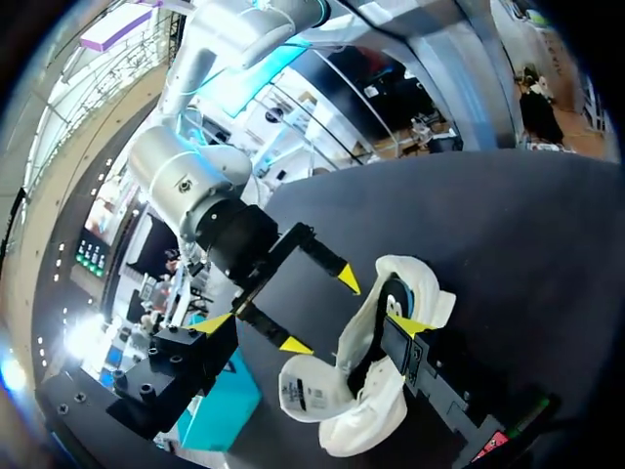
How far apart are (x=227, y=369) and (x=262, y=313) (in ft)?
1.100

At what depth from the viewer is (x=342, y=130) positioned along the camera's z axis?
5.993 feet

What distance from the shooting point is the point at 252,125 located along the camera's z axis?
3752 millimetres

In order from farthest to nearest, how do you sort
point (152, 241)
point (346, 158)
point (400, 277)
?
point (152, 241) → point (346, 158) → point (400, 277)

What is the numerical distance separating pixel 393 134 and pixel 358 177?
5.151ft

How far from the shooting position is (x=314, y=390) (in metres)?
0.159

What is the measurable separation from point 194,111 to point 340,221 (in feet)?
1.813

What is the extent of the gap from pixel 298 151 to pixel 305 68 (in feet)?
7.665

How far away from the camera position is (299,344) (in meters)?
0.209

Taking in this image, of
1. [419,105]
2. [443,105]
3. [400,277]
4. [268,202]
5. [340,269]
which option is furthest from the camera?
[419,105]

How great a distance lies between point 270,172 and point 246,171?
3976mm

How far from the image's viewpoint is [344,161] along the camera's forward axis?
205.5 cm

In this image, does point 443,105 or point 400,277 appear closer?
point 400,277

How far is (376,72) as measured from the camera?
152.8cm

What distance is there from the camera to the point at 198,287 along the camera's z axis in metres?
2.187

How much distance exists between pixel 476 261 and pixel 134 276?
7231 millimetres

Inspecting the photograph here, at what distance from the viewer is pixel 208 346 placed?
0.237ft

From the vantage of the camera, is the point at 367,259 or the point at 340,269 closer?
the point at 340,269

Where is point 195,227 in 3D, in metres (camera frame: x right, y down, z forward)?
(-0.121, -0.013, 0.194)

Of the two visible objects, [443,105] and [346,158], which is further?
[346,158]

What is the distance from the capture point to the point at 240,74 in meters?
0.966

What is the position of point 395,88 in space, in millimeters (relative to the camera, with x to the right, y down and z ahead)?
(744, -1332, 1355)

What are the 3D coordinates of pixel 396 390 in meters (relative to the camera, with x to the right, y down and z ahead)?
(0.090, 0.158, 0.160)
